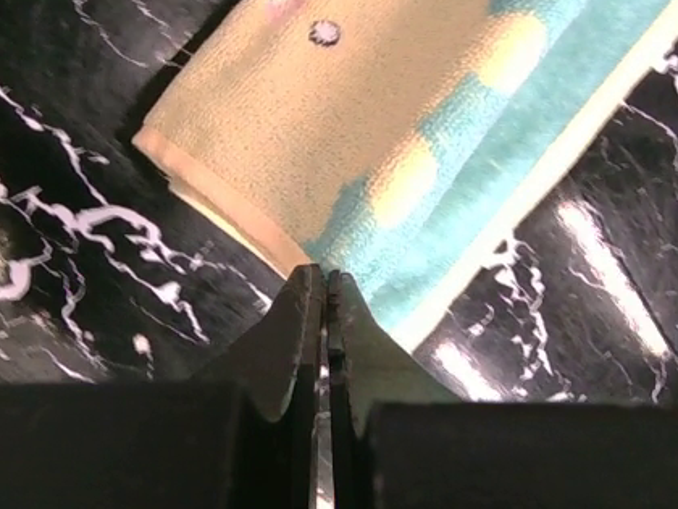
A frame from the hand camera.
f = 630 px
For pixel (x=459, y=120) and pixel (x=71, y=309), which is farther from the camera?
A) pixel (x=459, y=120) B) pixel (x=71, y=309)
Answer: B) pixel (x=71, y=309)
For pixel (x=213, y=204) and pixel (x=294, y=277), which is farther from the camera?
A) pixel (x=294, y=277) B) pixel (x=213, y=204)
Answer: B) pixel (x=213, y=204)
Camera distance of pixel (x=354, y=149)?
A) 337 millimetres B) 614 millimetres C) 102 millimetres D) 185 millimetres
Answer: D) 185 millimetres
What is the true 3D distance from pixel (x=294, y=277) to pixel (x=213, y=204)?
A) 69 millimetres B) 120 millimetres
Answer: A) 69 millimetres
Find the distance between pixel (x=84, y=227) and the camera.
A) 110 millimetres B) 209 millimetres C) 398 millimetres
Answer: B) 209 millimetres
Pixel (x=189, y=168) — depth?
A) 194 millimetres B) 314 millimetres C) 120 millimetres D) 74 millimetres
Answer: A) 194 millimetres
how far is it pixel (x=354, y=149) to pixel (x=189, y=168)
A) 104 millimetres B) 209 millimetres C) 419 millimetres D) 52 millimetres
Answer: D) 52 millimetres
